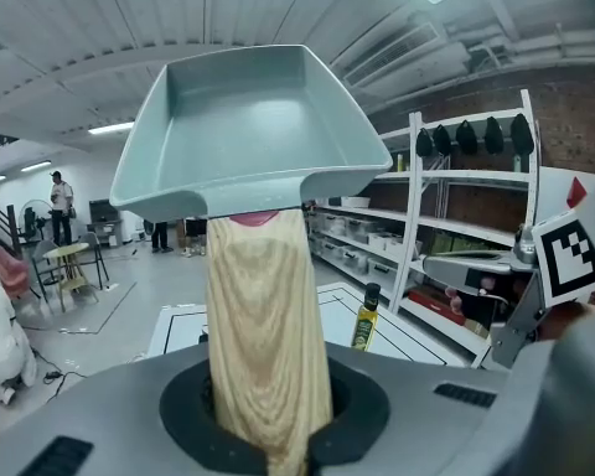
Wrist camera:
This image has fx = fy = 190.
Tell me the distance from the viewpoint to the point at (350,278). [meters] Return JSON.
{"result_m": 2.86}
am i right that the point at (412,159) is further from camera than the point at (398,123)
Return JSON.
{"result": false}
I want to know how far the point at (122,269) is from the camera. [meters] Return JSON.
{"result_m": 2.46}
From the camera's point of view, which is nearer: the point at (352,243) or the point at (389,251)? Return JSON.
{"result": "point at (389,251)"}
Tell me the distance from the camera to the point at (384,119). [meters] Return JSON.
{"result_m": 2.53}
